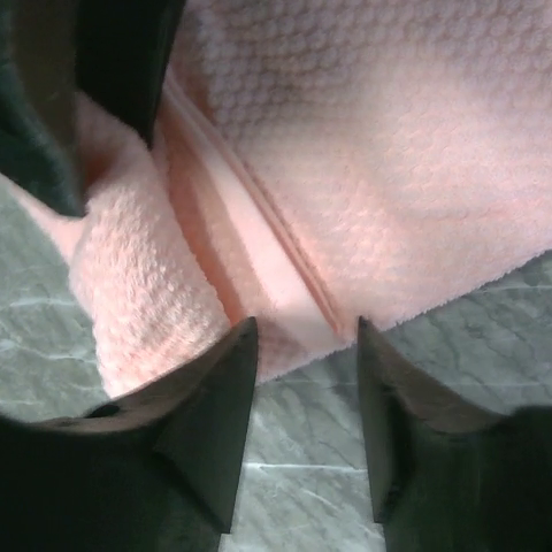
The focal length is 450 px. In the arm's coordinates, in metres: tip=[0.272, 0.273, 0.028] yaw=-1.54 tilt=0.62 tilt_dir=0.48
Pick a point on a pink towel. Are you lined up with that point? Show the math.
Pink towel: at (367, 158)
Where the gripper would land if lowered straight down: (311, 322)
Error right in the picture ≈ 0.016 m
Error up in the picture ≈ 0.055 m
Picture right, in the arm's axes = (cos(yaw), sin(yaw)) = (cos(-1.54), sin(-1.54)) = (0.031, -1.000)
Picture up, in the arm's axes = (-sin(yaw), cos(yaw)) = (1.000, 0.031)
Move = error right * picture right + error up * picture up = 0.016 * (0.031, -1.000) + 0.055 * (1.000, 0.031) = (0.055, -0.014) m
Goal = tip + move = (0.272, 0.273) + (0.055, -0.014) = (0.327, 0.259) m
Length of the move = sqrt(0.055^2 + (-0.014)^2) = 0.057 m
Lined up (within 0.02 m)? 0.057 >= 0.02, so no
